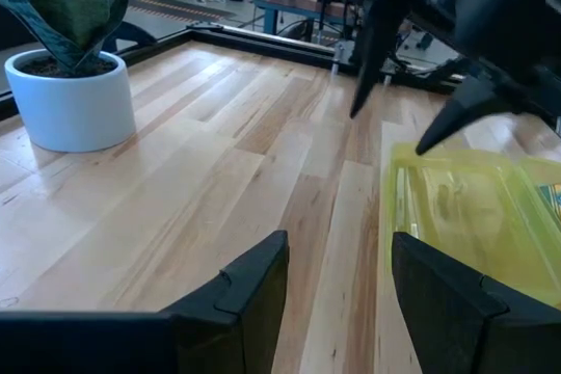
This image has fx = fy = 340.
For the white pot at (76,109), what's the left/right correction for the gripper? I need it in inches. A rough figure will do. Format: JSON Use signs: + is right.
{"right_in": -9}
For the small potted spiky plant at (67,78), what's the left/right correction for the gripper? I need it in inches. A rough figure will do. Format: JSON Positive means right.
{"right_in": -9}
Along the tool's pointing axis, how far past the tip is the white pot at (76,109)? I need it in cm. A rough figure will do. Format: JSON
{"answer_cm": 21}
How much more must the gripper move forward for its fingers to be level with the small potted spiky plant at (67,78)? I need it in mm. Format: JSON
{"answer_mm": 215}
